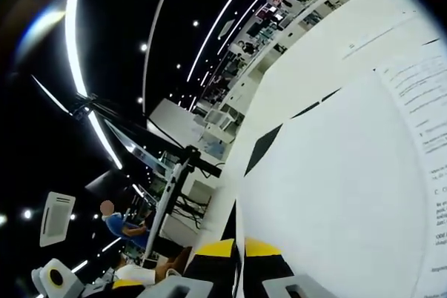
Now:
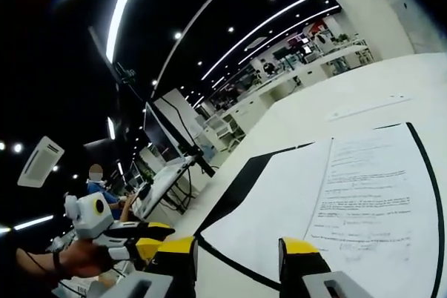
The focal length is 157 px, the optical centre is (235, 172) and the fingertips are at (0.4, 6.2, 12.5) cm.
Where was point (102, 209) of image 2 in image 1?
[61, 280]
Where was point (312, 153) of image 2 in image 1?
[352, 95]
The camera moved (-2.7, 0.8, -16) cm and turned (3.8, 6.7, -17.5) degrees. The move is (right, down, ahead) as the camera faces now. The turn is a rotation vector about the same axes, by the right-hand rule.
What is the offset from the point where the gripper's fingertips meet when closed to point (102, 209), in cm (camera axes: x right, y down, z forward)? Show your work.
In image 1: (61, 280)
Lens distortion: too large to triangulate
Depth by eye ≈ 18.9 cm
Right of the camera ≈ -22.4 cm
Down from the camera ≈ 6.2 cm
Offset = (right, down, depth) - fingertips = (-22.4, 6.2, 18.9) - (0.4, 6.2, 12.5) = (-22.8, 0.0, 6.4) cm
Between the fingers? no
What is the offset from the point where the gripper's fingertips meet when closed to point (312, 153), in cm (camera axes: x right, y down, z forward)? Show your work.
In image 1: (352, 95)
Lens distortion: too large to triangulate
Depth by eye ≈ 31.1 cm
Right of the camera ≈ 16.8 cm
Down from the camera ≈ -4.2 cm
Offset = (right, down, depth) - fingertips = (16.8, -4.2, 31.1) - (0.4, 6.2, 12.5) = (16.4, -10.4, 18.6) cm
Between the fingers? no
